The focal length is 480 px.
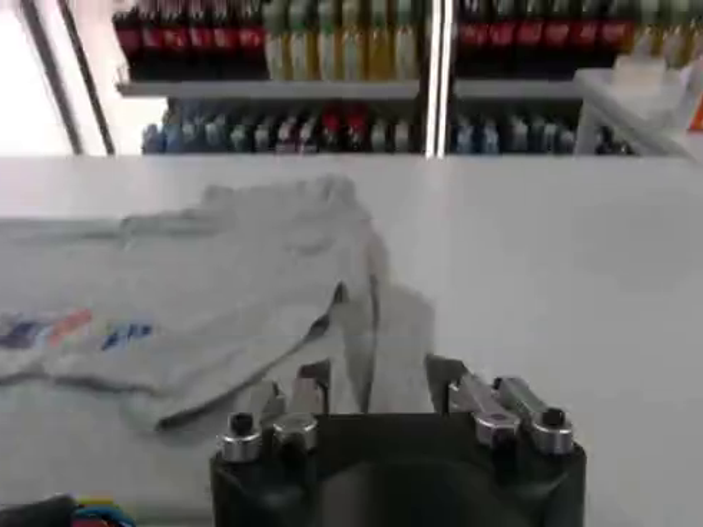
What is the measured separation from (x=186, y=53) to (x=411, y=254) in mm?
1221

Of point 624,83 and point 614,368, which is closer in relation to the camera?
point 614,368

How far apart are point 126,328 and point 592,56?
4.439 ft

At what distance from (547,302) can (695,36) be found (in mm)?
1248

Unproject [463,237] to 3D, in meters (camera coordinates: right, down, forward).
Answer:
(0.113, -0.027, 0.476)

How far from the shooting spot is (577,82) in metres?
1.100

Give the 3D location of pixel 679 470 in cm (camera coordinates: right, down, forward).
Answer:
(18.5, 11.6, 25.5)

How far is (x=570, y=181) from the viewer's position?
57.9 cm

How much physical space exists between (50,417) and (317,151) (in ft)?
4.044

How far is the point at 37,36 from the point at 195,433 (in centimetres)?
231.5

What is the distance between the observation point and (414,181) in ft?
1.947

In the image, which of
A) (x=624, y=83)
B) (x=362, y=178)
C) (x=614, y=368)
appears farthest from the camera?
(x=624, y=83)

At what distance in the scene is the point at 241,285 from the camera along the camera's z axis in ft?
1.376

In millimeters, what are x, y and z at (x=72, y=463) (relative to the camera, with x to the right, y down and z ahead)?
(-162, 116, 278)

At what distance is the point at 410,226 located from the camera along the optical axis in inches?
19.57

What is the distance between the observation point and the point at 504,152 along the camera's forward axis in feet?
4.529

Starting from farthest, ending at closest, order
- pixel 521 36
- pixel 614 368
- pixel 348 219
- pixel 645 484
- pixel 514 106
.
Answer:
pixel 514 106, pixel 521 36, pixel 348 219, pixel 614 368, pixel 645 484

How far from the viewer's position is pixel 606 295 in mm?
389

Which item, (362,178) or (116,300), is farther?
(362,178)

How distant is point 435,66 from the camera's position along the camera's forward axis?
118.0 centimetres

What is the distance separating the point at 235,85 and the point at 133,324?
1140 mm

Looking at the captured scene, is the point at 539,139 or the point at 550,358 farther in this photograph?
the point at 539,139

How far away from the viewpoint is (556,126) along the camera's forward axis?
4.462 ft
